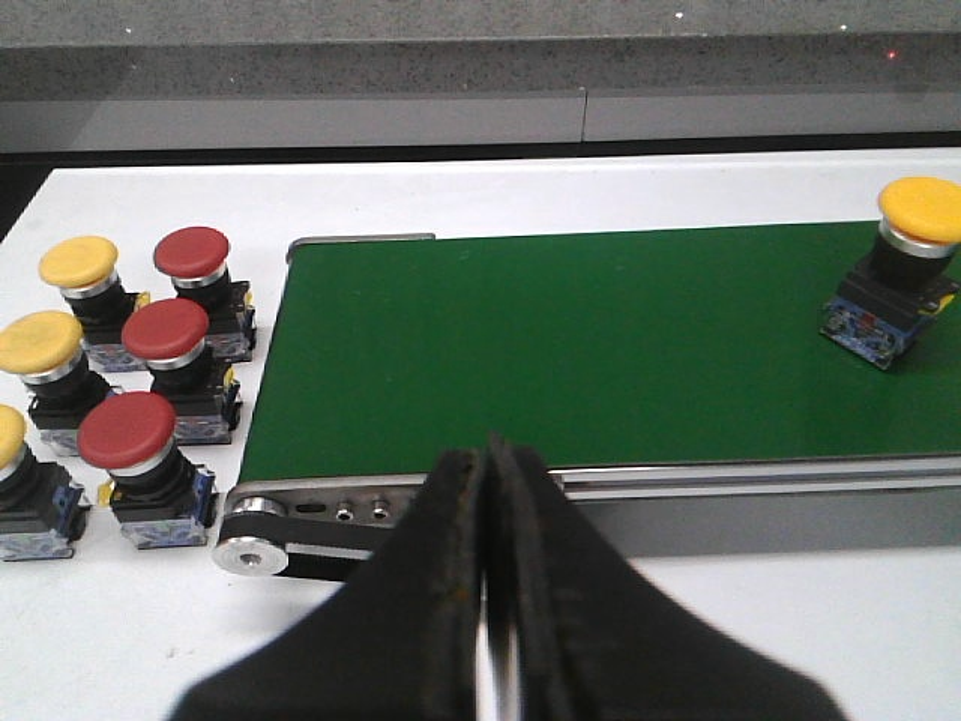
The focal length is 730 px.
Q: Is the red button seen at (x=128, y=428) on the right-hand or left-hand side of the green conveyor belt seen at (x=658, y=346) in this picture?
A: left
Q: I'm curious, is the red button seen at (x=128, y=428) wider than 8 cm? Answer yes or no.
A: no
